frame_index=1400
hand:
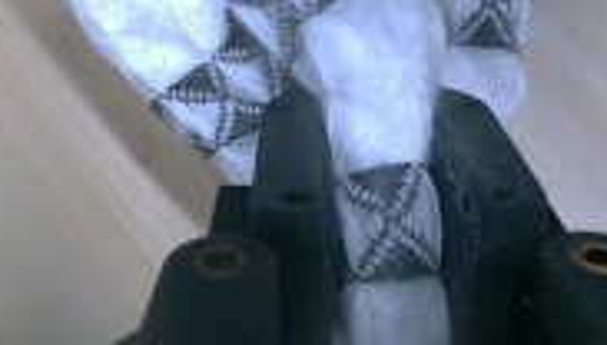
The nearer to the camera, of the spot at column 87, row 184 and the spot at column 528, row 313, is the spot at column 528, row 313.
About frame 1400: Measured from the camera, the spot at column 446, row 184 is seventy-seven millimetres away.
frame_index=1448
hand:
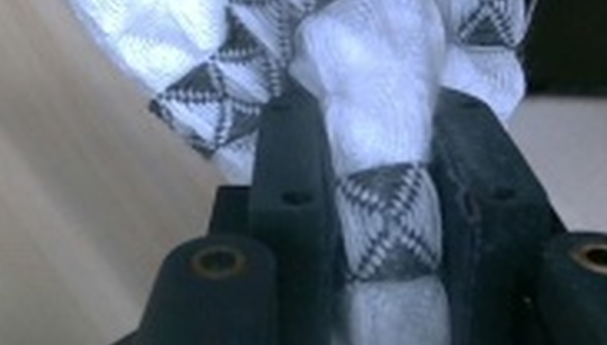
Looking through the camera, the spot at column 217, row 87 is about ninety millimetres away.
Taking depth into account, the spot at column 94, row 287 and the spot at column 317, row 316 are one hundred forty-one millimetres apart.
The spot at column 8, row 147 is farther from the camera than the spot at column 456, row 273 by one hundred thirty-five millimetres.
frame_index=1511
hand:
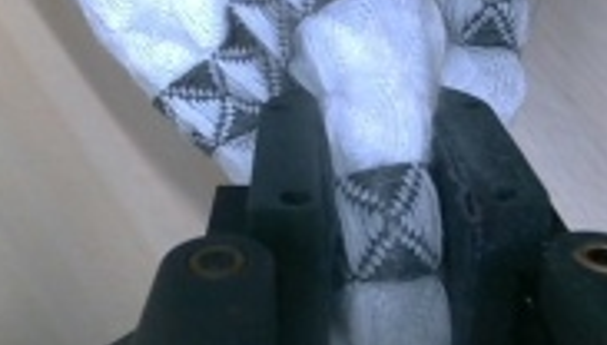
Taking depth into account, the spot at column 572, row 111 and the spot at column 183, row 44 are eighty-two millimetres apart.
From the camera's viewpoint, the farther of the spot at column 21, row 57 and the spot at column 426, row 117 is the spot at column 21, row 57.
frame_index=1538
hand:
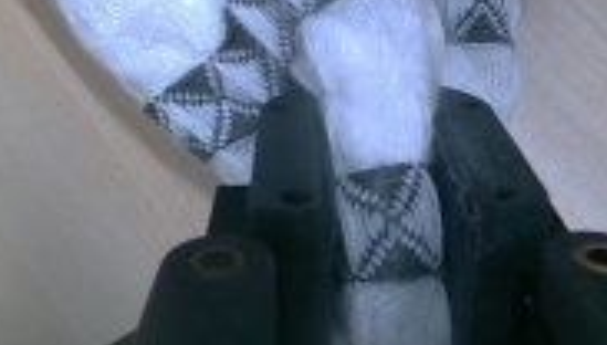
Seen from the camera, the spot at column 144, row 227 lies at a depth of one hundred twenty-six millimetres.
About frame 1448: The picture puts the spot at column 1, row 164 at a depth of two hundred ten millimetres.
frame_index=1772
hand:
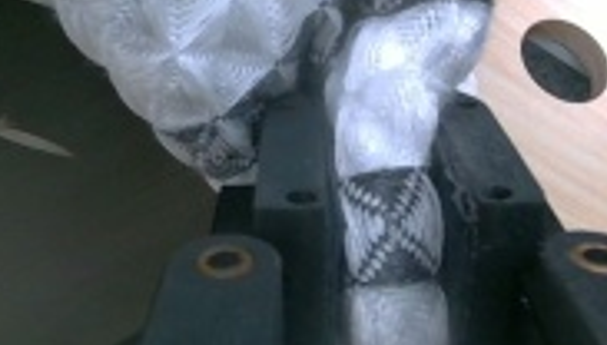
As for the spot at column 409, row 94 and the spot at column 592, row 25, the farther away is the spot at column 592, row 25.
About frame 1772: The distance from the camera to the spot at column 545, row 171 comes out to three hundred forty-four millimetres.
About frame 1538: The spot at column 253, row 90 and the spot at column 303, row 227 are twenty-six millimetres apart.
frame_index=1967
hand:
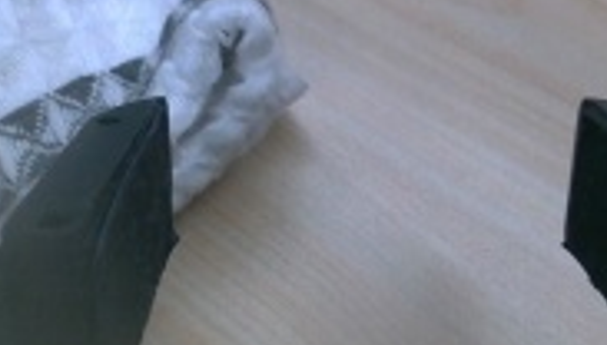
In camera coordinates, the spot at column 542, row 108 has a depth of one hundred sixty-three millimetres.
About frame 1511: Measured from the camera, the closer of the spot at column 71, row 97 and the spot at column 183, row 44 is the spot at column 183, row 44.
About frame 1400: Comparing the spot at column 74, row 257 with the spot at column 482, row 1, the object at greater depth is the spot at column 74, row 257.
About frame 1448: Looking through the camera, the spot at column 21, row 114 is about two hundred fourteen millimetres away.
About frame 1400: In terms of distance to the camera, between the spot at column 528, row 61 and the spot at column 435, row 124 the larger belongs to the spot at column 528, row 61.
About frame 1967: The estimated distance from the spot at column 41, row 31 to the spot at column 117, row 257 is seventy-three millimetres.
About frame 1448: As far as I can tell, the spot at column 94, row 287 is two hundred one millimetres from the camera.
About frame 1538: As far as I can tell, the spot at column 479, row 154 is seventy-seven millimetres from the camera.
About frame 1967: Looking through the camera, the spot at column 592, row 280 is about ninety-five millimetres away.
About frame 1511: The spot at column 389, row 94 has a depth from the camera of seventy-nine millimetres.
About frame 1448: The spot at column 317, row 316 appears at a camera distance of seventy-five millimetres.
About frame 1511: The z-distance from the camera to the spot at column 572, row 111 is one hundred thirty-eight millimetres.
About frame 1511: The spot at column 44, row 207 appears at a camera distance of one hundred forty-one millimetres.
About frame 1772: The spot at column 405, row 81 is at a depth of ninety-six millimetres.
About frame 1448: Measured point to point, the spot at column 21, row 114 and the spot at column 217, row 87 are one hundred forty-four millimetres apart.
